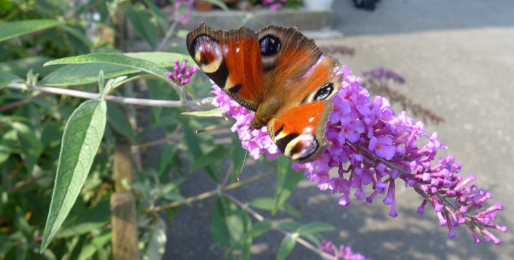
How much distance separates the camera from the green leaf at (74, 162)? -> Around 8.1 inches
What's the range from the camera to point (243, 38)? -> Around 8.0 inches
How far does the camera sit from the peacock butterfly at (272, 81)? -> Around 8.5 inches
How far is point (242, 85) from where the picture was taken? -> Around 8.3 inches
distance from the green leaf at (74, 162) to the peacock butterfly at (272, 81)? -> Around 2.8 inches
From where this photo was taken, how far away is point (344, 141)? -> Around 7.7 inches
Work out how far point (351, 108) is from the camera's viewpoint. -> Around 7.8 inches
